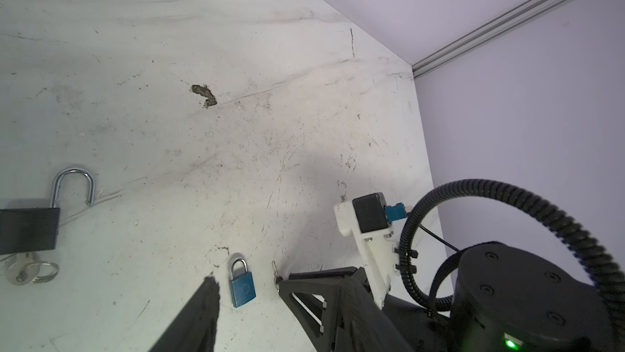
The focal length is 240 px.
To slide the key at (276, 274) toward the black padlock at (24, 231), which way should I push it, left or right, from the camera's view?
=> left
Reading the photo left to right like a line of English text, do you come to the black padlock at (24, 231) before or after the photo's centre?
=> before
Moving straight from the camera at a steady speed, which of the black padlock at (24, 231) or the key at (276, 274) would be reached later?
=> the key
